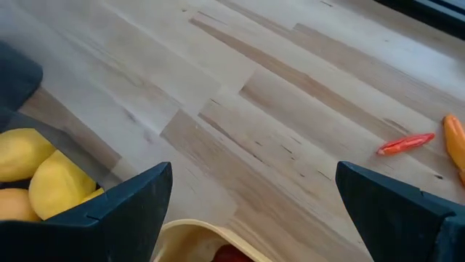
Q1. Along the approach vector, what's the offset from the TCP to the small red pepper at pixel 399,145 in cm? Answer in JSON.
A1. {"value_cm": 11.1}

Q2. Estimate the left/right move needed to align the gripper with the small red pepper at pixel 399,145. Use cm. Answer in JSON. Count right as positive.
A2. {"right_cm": 14.6}

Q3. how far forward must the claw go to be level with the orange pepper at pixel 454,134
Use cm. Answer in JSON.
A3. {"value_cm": 11.1}

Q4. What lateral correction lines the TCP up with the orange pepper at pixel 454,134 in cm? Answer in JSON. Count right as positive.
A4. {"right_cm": 19.5}

